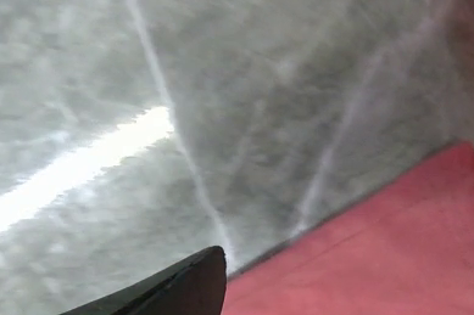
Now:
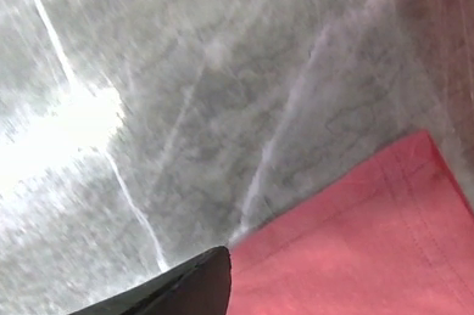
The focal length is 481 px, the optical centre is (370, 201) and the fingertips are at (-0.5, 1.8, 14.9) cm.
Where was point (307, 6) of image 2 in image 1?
[366, 31]
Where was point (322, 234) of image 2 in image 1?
[372, 235]
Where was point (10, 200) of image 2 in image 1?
[106, 195]
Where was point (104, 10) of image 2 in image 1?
[193, 35]
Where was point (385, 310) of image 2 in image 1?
[427, 309]
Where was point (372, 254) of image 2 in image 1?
[416, 255]
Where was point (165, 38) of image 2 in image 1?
[242, 58]
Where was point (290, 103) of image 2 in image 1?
[348, 116]
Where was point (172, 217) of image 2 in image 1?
[241, 215]
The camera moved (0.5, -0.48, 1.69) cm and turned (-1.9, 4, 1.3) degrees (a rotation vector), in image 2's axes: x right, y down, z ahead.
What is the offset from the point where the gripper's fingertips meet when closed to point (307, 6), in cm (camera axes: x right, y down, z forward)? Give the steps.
Match in image 1: (366, 31)
Lens distortion: small
Corrected for the turn = (366, 31) rotated by (1.9, -4, -1.3) degrees = (328, 13)
Disparity in x = 328 - 307 = 21 px
Pixels from centre = 328 - 370 = -42 px
Depth = (focal length · move right - pixels from centre · move ahead) / disparity = (481 · 0.5 - (-42) · 1.69) / 21 = (240.5 - (-70.98)) / 21 = 311.48 / 21 = 14.8 cm
Right of the camera = (x - centre x) · depth / focal length = (307 - 370) · 14.8 / 481 = -1.9 cm
Down from the camera = (y - centre y) · depth / focal length = (6 - 201) · 14.8 / 481 = -6.0 cm
From the fingertips = (right, down, depth) - fingertips = (-1.9, -6.0, 14.8) - (-0.5, 1.8, 14.9) = (-1.4, -7.8, -0.1) cm
Between the fingers? no
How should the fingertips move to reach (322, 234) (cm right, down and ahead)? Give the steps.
Match in image 1: (372, 235)
Lens distortion: small
Corrected for the turn = (372, 235) rotated by (1.9, -4, -1.3) degrees = (339, 219)
Disparity in x = 339 - 322 = 17 px
Pixels from centre = 339 - 370 = -31 px
Depth = (focal length · move right - pixels from centre · move ahead) / disparity = (481 · 0.5 - (-31) · 1.69) / 17 = (240.5 - (-52.39)) / 17 = 292.89 / 17 = 17.2 cm
Right of the camera = (x - centre x) · depth / focal length = (322 - 370) · 17.2 / 481 = -1.7 cm
Down from the camera = (y - centre y) · depth / focal length = (234 - 201) · 17.2 / 481 = 1.2 cm
From the fingertips = (right, down, depth) - fingertips = (-1.7, 1.2, 17.2) - (-0.5, 1.8, 14.9) = (-1.2, -0.6, 2.3) cm
Between the fingers? no
